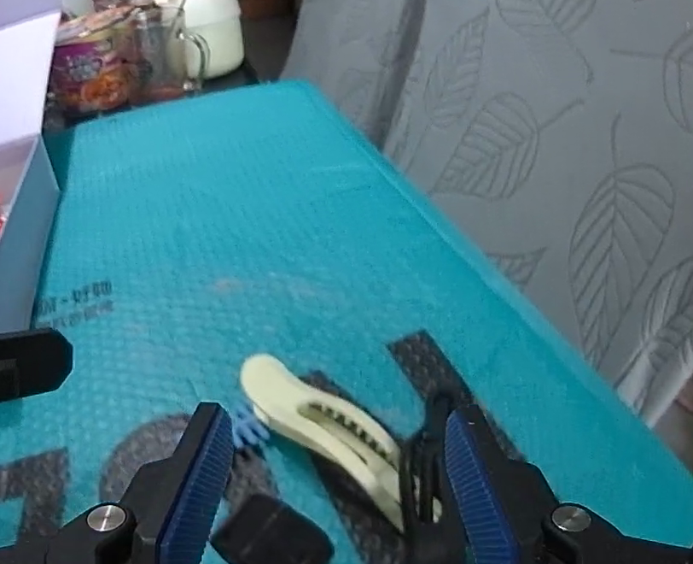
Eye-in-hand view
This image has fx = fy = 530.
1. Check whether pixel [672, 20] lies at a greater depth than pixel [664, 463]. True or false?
true
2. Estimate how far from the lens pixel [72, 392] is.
Close to 0.253 m.
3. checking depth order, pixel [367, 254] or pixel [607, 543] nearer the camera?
Pixel [607, 543] is closer to the camera.
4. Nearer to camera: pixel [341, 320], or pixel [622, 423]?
Closer: pixel [622, 423]
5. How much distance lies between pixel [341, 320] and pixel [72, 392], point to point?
roughly 0.156 m
